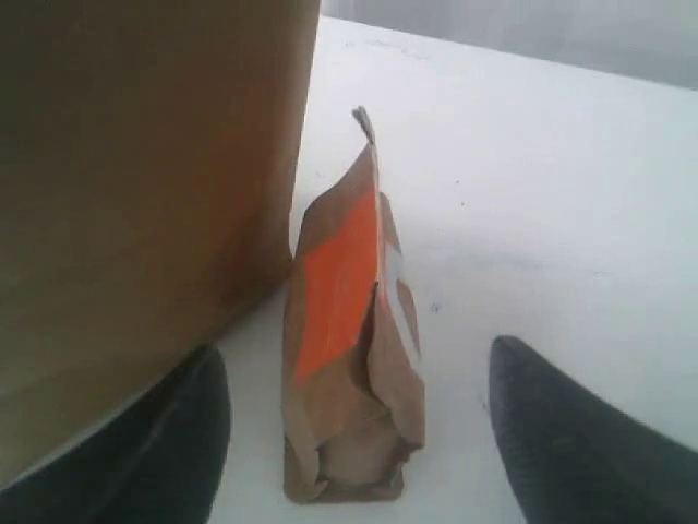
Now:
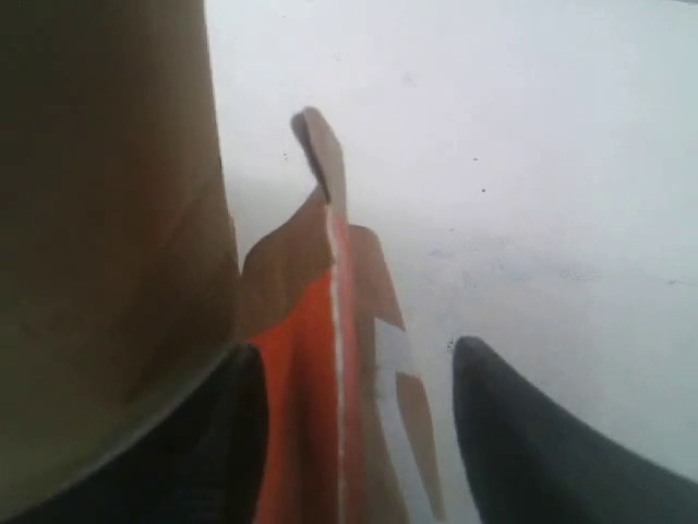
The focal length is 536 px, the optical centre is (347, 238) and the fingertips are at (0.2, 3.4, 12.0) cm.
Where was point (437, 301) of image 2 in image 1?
[426, 278]
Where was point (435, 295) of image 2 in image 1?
[425, 274]
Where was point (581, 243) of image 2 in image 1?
[533, 243]
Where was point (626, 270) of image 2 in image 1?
[565, 262]
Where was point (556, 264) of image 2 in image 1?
[514, 257]
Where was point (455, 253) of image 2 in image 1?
[440, 247]
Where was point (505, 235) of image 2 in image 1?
[477, 235]
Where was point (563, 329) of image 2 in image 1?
[517, 300]
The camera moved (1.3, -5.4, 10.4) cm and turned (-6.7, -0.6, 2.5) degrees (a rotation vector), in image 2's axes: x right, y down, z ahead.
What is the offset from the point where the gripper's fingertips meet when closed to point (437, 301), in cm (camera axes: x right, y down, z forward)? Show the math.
Same point in image 1: (426, 278)
Lens distortion: small
Corrected for the turn = (426, 278) rotated by (6.7, 0.6, -2.5) degrees = (432, 212)
Shift in y = 212 − 301 = -89 px
Pixels from centre = 212 − 238 = -26 px
Depth = (focal length × move down − pixels from centre × move ahead) / shift = (536 × (-5.4) − (-26) × 10.4) / (-89) = (-2894.4 − (-270.4)) / (-89) = -2624 / (-89) = 29.5 cm
Right of the camera = (x − centre x) × depth / focal length = (437 − 347) × 29.5 / 536 = 5.0 cm
Down from the camera = (y − centre y) × depth / focal length = (301 − 238) × 29.5 / 536 = 3.5 cm
From the fingertips = (right, down, depth) − fingertips = (5.0, 3.5, 29.5) − (0.2, 3.4, 12.0) = (4.8, 0.1, 17.5) cm
If I closed now, would that point be between the fingertips? no
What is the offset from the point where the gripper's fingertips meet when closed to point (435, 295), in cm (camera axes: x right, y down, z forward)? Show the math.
Same point in image 1: (425, 274)
Lens distortion: small
Corrected for the turn = (425, 274) rotated by (6.7, 0.6, -2.5) degrees = (431, 208)
Shift in y = 208 − 295 = -87 px
Pixels from centre = 208 − 238 = -30 px
Depth = (focal length × move down − pixels from centre × move ahead) / shift = (536 × (-5.4) − (-30) × 10.4) / (-87) = (-2894.4 − (-312)) / (-87) = -2582.4 / (-87) = 29.7 cm
Right of the camera = (x − centre x) × depth / focal length = (435 − 347) × 29.7 / 536 = 4.9 cm
Down from the camera = (y − centre y) × depth / focal length = (295 − 238) × 29.7 / 536 = 3.2 cm
From the fingertips = (right, down, depth) − fingertips = (4.9, 3.2, 29.7) − (0.2, 3.4, 12.0) = (4.7, -0.2, 17.7) cm
If I closed now, would that point be between the fingertips? no
